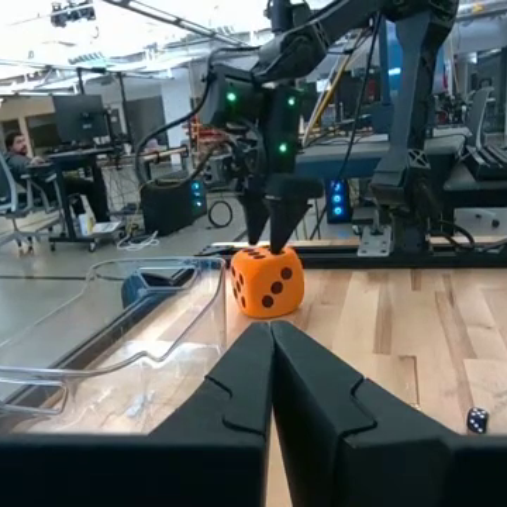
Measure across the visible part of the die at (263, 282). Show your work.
Actual size: about 9.4 cm
Edges: (233, 282), (303, 282)
Apparent size = 303 - 233 = 70 px
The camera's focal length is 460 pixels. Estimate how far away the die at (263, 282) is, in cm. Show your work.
Depth = focal length * actual size / apparent size = 460 * 9.4 / 70 = 61.8 cm
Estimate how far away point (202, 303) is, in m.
0.68
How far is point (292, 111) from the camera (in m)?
0.57
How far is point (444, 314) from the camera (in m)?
0.55
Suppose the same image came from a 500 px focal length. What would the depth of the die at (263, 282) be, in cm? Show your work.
Depth = focal length * actual size / apparent size = 500 * 9.4 / 70 = 67.1 cm
